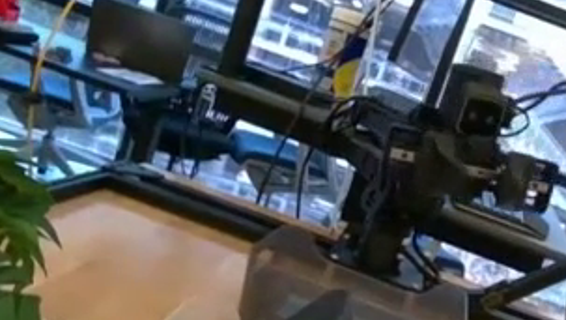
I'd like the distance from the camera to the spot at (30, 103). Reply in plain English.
The z-distance from the camera to the spot at (30, 103) is 10.5 feet.
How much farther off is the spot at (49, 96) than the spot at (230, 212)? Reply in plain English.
Relative to the camera, the spot at (49, 96) is deeper than the spot at (230, 212) by 7.4 feet.
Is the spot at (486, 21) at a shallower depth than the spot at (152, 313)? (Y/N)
N
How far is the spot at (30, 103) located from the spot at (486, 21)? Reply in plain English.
Taking depth into account, the spot at (30, 103) and the spot at (486, 21) are 7.8 feet apart.
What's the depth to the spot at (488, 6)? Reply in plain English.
Relative to the camera, the spot at (488, 6) sits at a depth of 10.7 feet.
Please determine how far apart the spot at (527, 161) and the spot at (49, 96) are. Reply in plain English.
The distance separating the spot at (527, 161) and the spot at (49, 96) is roughly 9.4 feet.
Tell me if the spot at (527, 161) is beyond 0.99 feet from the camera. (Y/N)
Y
